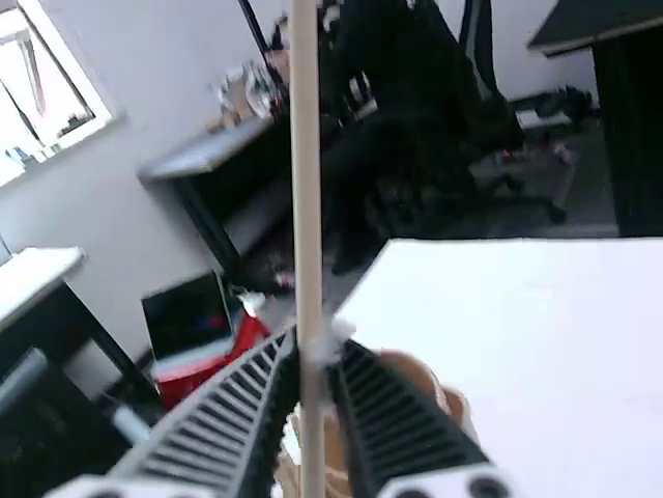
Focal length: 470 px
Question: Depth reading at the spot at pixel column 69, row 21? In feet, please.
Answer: 6.3 feet

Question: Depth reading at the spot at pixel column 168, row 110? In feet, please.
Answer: 7.3 feet

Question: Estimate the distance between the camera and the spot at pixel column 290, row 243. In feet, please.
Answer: 8.2 feet

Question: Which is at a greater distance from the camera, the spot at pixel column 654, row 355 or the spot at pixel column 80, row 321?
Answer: The spot at pixel column 80, row 321

